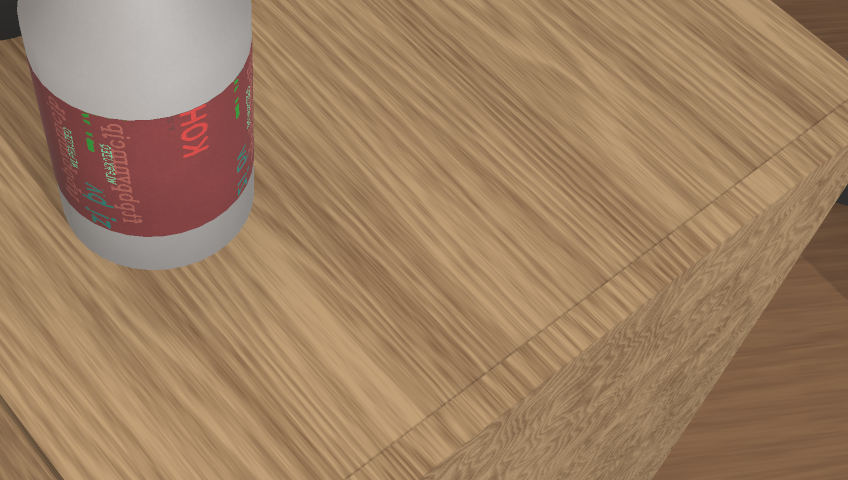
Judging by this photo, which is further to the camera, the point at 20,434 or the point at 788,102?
the point at 20,434

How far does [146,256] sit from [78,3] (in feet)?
0.253

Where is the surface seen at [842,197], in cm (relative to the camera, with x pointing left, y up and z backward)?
(-24.6, 2.5, -72.9)

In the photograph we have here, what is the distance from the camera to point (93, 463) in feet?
0.909

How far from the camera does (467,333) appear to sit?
1.004ft

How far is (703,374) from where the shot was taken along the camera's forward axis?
474mm

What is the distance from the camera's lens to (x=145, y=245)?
29.7 cm

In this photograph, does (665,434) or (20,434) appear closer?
(665,434)

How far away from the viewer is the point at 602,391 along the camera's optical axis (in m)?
0.360

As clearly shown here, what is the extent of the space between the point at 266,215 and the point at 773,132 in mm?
146

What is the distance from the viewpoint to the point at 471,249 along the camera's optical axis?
0.320 m

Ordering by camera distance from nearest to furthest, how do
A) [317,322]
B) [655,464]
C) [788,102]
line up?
1. [317,322]
2. [788,102]
3. [655,464]

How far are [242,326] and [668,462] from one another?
0.385 meters

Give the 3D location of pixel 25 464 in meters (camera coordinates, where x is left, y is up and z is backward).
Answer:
(0.189, -0.106, -0.586)

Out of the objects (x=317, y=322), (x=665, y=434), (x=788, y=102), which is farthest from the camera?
(x=665, y=434)

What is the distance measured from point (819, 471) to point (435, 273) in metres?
0.398

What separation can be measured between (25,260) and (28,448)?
0.315 meters

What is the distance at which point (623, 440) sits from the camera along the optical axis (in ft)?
1.485

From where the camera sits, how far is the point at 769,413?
2.150ft

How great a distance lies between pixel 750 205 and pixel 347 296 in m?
0.114

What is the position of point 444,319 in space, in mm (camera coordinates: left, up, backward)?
(-5, -20, -307)

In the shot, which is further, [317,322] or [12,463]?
[12,463]

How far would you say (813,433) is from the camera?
0.651 meters
